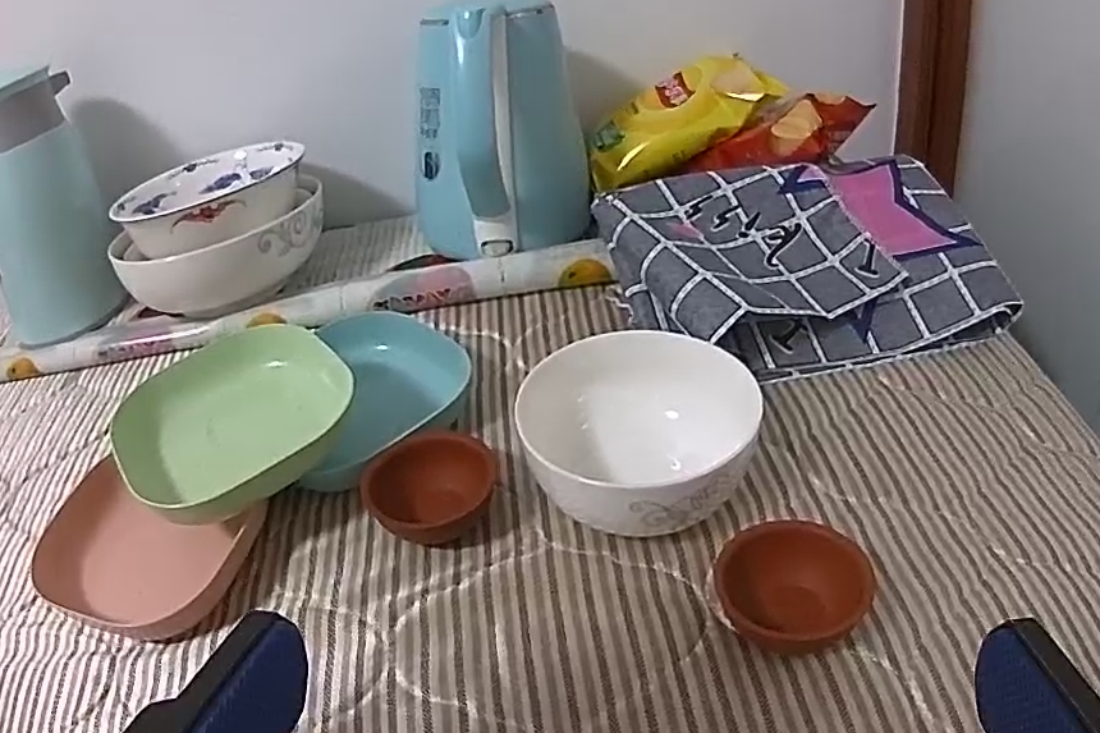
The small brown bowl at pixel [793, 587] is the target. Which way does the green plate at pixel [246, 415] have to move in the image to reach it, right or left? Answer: right
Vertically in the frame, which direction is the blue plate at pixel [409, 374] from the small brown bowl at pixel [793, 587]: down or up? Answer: up
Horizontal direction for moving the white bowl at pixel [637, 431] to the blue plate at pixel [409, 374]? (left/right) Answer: left
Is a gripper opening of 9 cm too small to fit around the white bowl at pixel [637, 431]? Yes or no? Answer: yes
